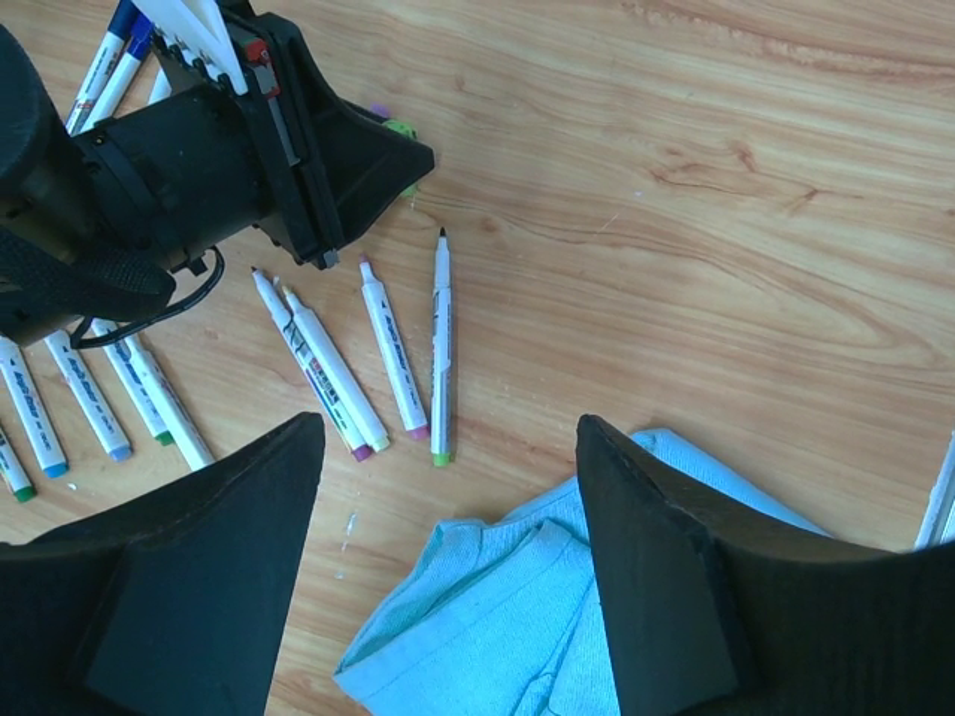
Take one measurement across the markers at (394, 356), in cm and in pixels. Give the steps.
Physical size ≈ 10.8 cm
Edges: (363, 258), (420, 437)
Size in pixels = √((420 − 363)² + (437 − 258)²) = 188 px
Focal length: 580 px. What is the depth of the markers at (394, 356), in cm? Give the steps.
Depth = focal length × physical size ÷ size in pixels = 580 × 10.8 ÷ 188 = 33.3 cm
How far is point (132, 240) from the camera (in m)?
0.207
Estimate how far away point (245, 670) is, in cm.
10.0
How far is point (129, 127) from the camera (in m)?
0.208
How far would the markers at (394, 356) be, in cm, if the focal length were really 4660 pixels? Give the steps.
Depth = focal length × physical size ÷ size in pixels = 4660 × 10.8 ÷ 188 = 267.7 cm
